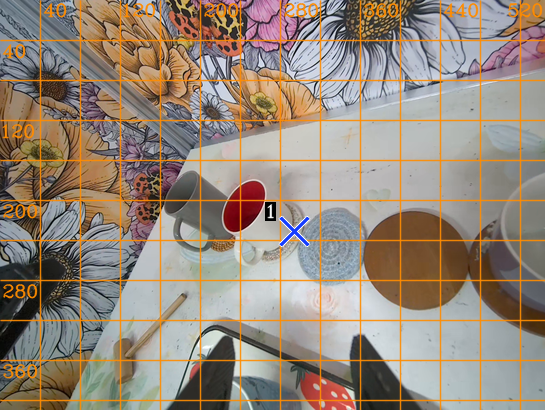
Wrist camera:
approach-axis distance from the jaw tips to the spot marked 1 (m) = 0.264
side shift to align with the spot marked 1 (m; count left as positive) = -0.009
